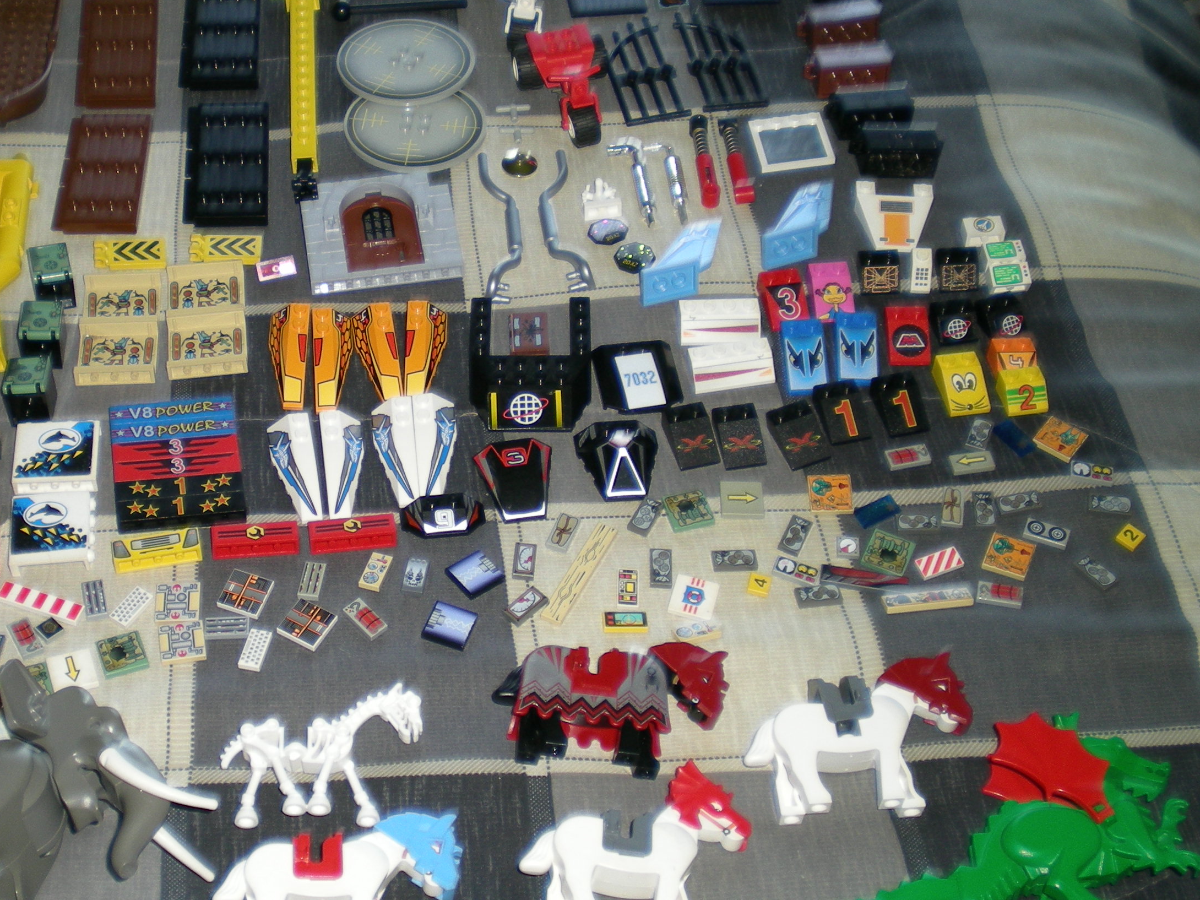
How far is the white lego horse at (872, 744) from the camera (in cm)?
63.4
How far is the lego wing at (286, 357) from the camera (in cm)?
75.1
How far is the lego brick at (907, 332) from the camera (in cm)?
75.2
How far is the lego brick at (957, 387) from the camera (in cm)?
74.6
